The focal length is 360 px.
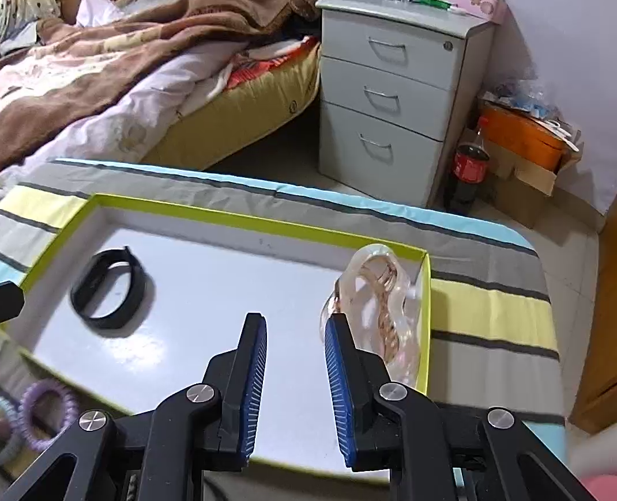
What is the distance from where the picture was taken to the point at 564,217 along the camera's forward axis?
3.530 ft

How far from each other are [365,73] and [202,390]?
3.032 ft

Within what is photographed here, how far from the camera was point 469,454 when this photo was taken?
65mm

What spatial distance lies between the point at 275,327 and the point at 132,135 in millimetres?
532

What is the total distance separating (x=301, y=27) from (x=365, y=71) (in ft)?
0.895

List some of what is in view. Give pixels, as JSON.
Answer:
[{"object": "bagged chain", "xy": [381, 311]}]

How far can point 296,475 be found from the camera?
6.50 inches

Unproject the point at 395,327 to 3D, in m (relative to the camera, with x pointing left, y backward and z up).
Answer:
(-0.049, -0.193, -0.043)

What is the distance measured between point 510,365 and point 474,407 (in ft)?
0.141

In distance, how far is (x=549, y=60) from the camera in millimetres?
837

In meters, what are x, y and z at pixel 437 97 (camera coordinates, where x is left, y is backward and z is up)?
(-0.317, -0.766, 0.368)

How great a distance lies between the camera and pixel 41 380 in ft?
0.586

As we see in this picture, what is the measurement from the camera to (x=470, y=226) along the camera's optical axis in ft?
0.979

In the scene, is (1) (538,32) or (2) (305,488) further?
(1) (538,32)

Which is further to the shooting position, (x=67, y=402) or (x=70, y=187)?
(x=70, y=187)

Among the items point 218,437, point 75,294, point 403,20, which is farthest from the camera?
point 403,20

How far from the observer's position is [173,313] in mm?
230

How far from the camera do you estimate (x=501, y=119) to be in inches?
34.96
